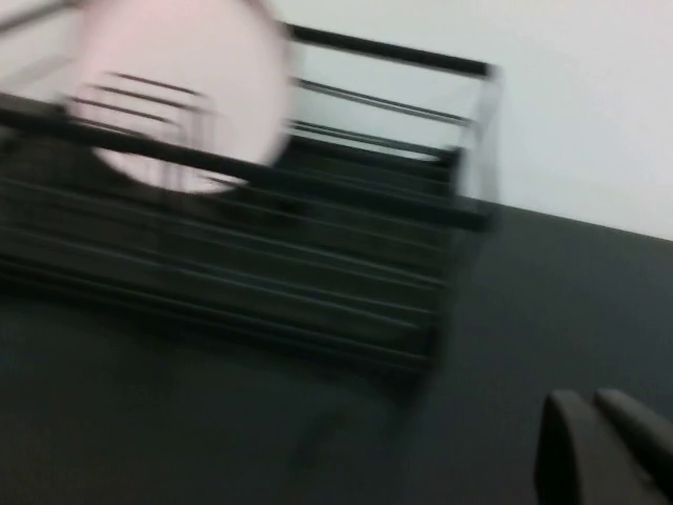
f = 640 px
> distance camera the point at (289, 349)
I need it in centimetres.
43.7
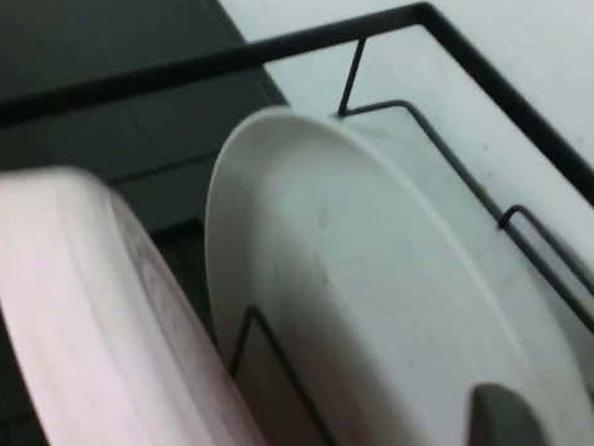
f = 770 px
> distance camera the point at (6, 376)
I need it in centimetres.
32.0
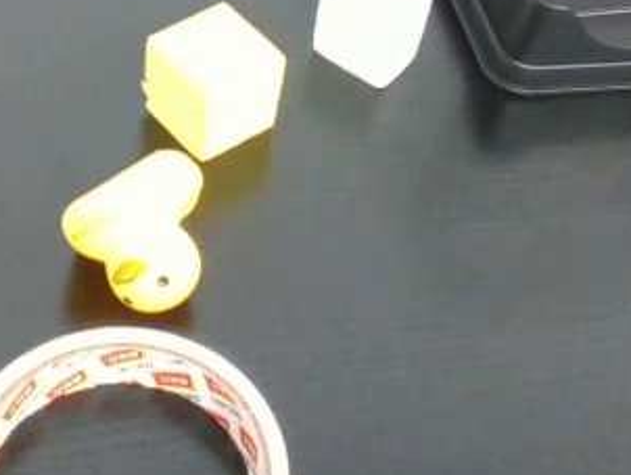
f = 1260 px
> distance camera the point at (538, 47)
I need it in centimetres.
50.2
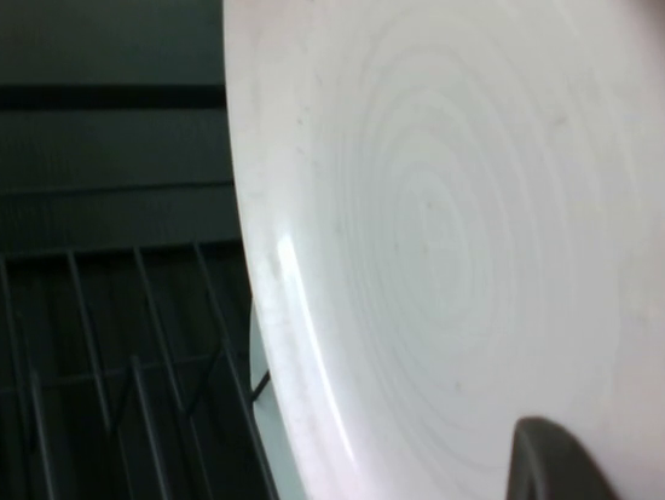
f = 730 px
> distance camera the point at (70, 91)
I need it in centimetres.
40.8
